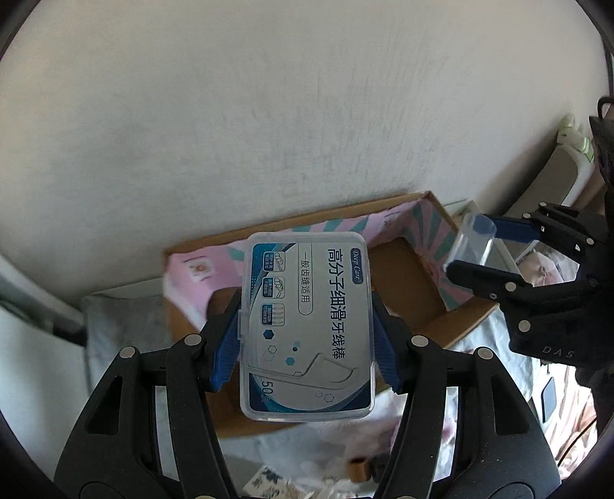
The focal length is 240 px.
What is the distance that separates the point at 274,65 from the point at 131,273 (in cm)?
25.7

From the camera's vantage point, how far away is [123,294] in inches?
9.48

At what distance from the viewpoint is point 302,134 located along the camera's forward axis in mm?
175

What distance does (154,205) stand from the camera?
0.565ft

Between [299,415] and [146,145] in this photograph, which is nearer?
[299,415]

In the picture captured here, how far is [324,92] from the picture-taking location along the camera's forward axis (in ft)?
0.49

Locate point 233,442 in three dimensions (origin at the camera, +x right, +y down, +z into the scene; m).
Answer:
(-0.080, 0.220, 0.187)

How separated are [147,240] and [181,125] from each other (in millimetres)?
120

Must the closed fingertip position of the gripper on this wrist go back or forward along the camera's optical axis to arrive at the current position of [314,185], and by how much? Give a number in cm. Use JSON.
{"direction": "forward", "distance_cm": 8.7}

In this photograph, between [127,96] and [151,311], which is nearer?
[127,96]

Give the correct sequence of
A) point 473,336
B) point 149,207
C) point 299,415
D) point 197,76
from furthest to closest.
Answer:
1. point 473,336
2. point 149,207
3. point 197,76
4. point 299,415

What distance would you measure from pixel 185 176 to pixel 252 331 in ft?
0.45

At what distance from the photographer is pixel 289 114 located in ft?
0.52

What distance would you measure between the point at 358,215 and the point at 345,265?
0.14m

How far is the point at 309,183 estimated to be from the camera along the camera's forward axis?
0.21 m

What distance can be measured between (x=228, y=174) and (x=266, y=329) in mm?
136

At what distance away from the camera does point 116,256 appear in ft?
0.63

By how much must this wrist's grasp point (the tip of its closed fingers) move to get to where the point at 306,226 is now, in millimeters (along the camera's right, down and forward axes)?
(1, -54, 100)

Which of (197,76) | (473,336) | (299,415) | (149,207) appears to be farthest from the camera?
(473,336)

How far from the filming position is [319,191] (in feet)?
0.74

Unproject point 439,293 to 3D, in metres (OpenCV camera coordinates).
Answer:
(0.178, 0.063, 0.273)

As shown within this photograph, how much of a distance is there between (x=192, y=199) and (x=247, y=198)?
49mm

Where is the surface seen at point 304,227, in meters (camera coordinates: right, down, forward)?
(-0.001, -0.018, 0.231)

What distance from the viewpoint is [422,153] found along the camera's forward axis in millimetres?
215

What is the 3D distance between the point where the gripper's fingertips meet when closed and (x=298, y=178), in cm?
12.1

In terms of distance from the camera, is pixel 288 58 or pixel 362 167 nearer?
pixel 288 58

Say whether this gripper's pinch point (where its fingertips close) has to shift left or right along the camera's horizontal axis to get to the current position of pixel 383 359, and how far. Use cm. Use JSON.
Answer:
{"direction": "right", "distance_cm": 3.1}
